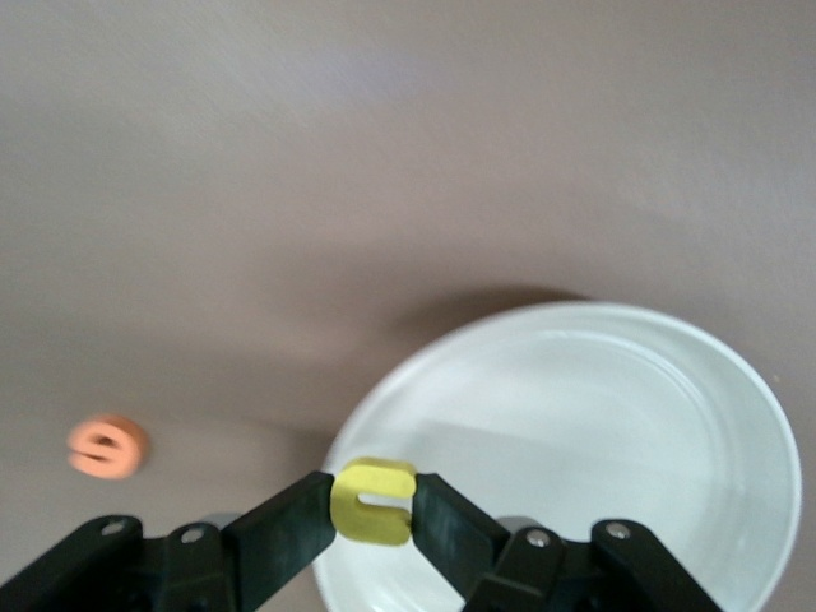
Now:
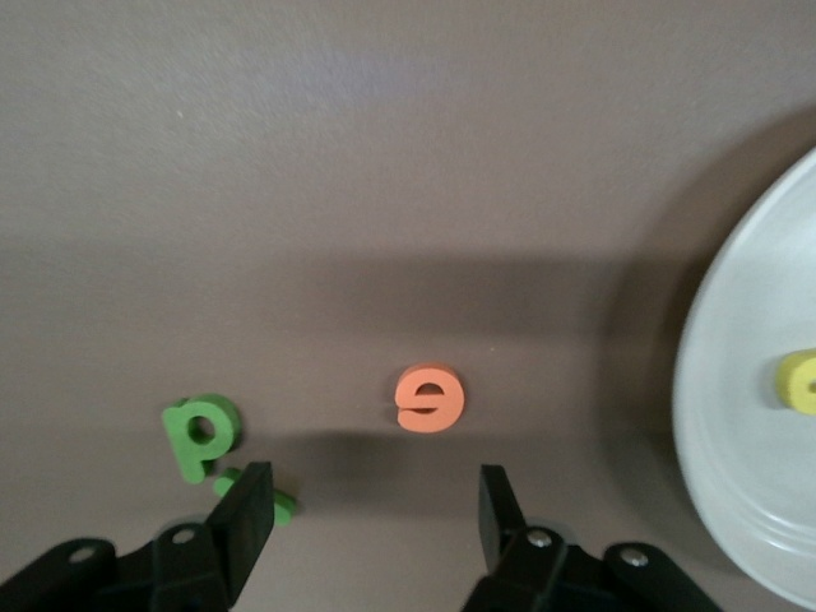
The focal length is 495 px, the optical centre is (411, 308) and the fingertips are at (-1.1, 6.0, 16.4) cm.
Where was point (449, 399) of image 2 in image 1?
[120, 451]
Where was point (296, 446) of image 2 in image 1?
out of view
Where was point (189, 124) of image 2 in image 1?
out of view
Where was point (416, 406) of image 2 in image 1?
[87, 451]
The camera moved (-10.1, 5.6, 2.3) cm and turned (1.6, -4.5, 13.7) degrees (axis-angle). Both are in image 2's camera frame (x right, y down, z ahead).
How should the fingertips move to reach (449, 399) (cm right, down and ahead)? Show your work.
Match in image 1: (120, 451)
Lens distortion: small
Without the rotation = (120, 451) rotated by (-1.6, 4.5, -13.7) degrees = (209, 519)
Shift in x = 209 − 449 = -240 px
Pixels from centre = 209 − 411 = -202 px
Depth = (focal length × move right − pixels from centre × move ahead) / shift = (495 × (-10.1) − (-202) × 2.3) / (-240) = (-4999.5 − (-464.6)) / (-240) = -4534.9 / (-240) = 18.9 cm
Right of the camera = (x − centre x) × depth / focal length = (449 − 411) × 18.9 / 495 = 1.5 cm
Down from the camera = (y − centre y) × depth / focal length = (399 − 308) × 18.9 / 495 = 3.5 cm
From the fingertips = (right, down, depth) − fingertips = (1.5, 3.5, 18.9) − (-1.1, 6.0, 16.4) = (2.6, -2.5, 2.5) cm
Between the fingers? no
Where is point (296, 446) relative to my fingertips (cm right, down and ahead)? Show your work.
Match in image 1: out of view, so can't triangulate
Estimated depth ≈ 19.1 cm
Right of the camera = (x − centre x) × depth / focal length = (296 − 411) × 19.1 / 495 = -4.4 cm
Down from the camera = (y − centre y) × depth / focal length = (446 − 308) × 19.1 / 495 = 5.3 cm
From the fingertips = (right, down, depth) − fingertips = (-4.4, 5.3, 19.1) − (-1.1, 6.0, 16.4) = (-3.3, -0.7, 2.7) cm
Between the fingers? no
